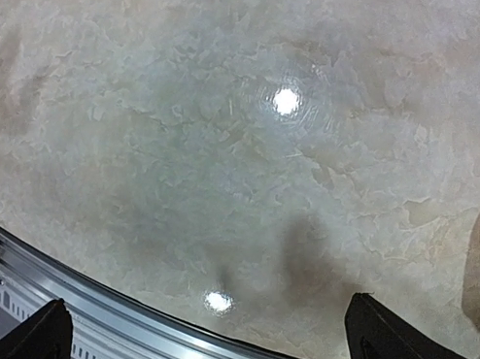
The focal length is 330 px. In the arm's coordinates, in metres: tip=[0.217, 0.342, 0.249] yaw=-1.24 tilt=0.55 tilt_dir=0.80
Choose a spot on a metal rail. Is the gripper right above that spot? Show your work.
Metal rail: at (136, 327)
Spot straight below the gripper: (272, 214)
Error right in the image: about -0.161 m
Error up in the image: about -0.146 m
Image right, in the arm's axes = (cos(yaw), sin(yaw)) = (cos(-1.24), sin(-1.24)) = (0.325, -0.946)
Image up, in the arm's axes = (-sin(yaw), cos(yaw)) = (0.946, 0.325)
Move = error right * image right + error up * image up = -0.161 * (0.325, -0.946) + (-0.146) * (0.946, 0.325) = (-0.190, 0.105) m
Goal = tip + move = (0.217, 0.342) + (-0.190, 0.105) = (0.027, 0.447) m
Length of the move = sqrt((-0.190)^2 + 0.105^2) = 0.217 m
Lined up (within 0.02 m)? 0.217 >= 0.02, so no
